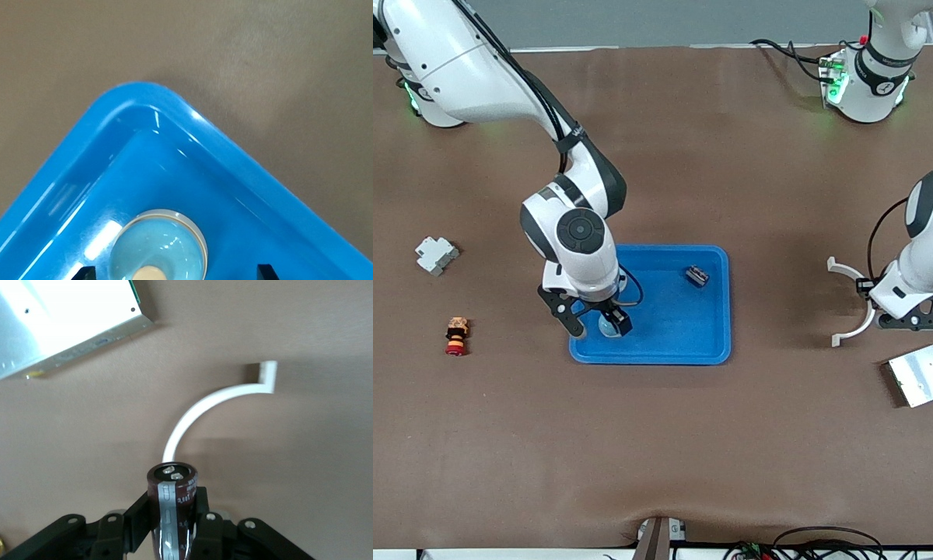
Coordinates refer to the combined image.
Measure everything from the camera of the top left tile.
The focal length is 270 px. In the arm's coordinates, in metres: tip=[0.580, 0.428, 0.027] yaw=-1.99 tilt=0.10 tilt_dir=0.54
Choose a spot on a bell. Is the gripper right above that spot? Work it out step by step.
Bell: at (159, 265)
Going straight down, the gripper lands at: (176, 270)
Error right in the image ≈ -0.009 m
Error up in the image ≈ 0.007 m
Image right, in the arm's axes = (cos(yaw), sin(yaw)) = (cos(-1.99), sin(-1.99)) = (-0.407, -0.913)
Image up, in the arm's axes = (-sin(yaw), cos(yaw)) = (0.913, -0.407)
Move = error right × image right + error up × image up = -0.009 × (-0.407, -0.913) + 0.007 × (0.913, -0.407) = (0.010, 0.005) m
New position = tip + move = (0.580, 0.428) + (0.010, 0.005) = (0.590, 0.433) m
Distance to move = √(0.010² + 0.005²) = 0.011 m
Lined up (within 0.02 m)? 0.011 < 0.02, so yes
